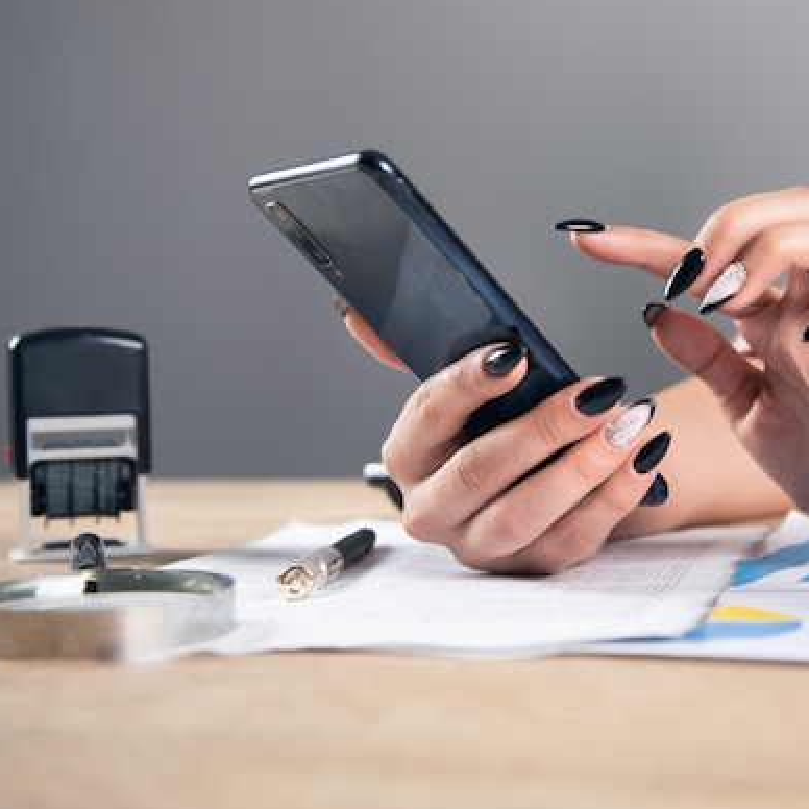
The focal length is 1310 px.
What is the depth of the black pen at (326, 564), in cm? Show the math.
Edge pixels: (280, 592), (375, 532)
Actual span across the line of sight ≈ 6.0 cm
Span in pixels = √((375 - 280)² + (592 - 532)²) = 112 px
Depth = focal length × actual span / span in pixels = 1310 × 6.0 / 112 = 70.2 cm
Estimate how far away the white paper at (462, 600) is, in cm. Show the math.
Edge pixels: (177, 563), (740, 563)
Actual span across the line of sight ≈ 27.4 cm
Span in pixels = 740 - 177 = 563 px
Depth = focal length × actual span / span in pixels = 1310 × 27.4 / 563 = 63.8 cm
